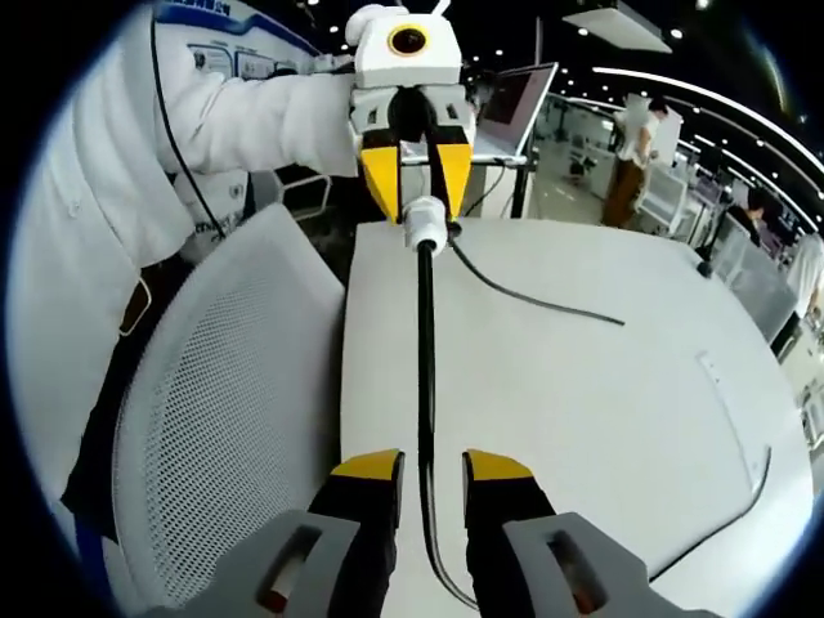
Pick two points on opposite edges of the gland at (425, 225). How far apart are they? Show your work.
Real size ≈ 1.8 cm
Edges: (404, 225), (446, 225)
Size in the image = 446 - 404 = 42 px
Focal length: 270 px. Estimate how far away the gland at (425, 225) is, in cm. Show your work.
Distance = focal length × real size / size in the image = 270 × 1.8 / 42 = 11.6 cm
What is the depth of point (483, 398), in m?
0.270
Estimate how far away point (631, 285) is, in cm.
42.7
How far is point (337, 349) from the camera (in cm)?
33.7
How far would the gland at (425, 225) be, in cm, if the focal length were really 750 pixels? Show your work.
Distance = focal length × real size / size in the image = 750 × 1.8 / 42 = 32.1 cm
